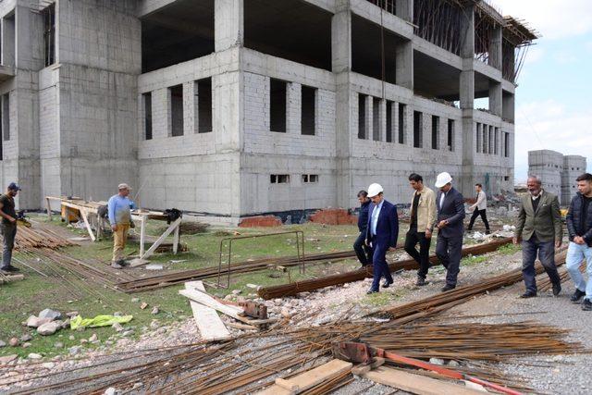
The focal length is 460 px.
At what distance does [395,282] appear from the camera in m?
8.44

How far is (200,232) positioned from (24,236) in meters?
4.98

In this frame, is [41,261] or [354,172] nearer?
[41,261]

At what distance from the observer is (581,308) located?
611 centimetres

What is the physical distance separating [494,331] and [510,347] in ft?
1.53

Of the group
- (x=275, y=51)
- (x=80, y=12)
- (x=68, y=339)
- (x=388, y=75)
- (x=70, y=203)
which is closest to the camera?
(x=68, y=339)

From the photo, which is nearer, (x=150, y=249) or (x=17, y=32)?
(x=150, y=249)

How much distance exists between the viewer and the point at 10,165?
848 inches

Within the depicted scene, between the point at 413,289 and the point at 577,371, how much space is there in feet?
11.7

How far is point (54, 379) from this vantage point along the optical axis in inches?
185

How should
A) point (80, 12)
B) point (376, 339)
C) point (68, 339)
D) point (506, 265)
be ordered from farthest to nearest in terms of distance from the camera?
point (80, 12), point (506, 265), point (68, 339), point (376, 339)

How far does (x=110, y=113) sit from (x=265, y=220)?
9.18 meters

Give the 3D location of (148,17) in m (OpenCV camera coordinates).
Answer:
(-6.70, -8.19, 20.83)

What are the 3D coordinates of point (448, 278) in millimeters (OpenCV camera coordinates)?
(2459, 1315, 7410)

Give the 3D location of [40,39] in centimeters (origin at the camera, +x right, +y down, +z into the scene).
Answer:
(-1186, -733, 2127)

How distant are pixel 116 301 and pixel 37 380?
270cm

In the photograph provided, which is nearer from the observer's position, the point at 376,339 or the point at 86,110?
the point at 376,339

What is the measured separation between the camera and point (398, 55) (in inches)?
949

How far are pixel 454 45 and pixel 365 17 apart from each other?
12.6 metres

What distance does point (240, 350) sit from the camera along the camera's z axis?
5.15 m

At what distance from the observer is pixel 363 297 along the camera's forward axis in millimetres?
7191

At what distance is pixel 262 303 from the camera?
22.6 feet

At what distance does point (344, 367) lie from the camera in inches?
169
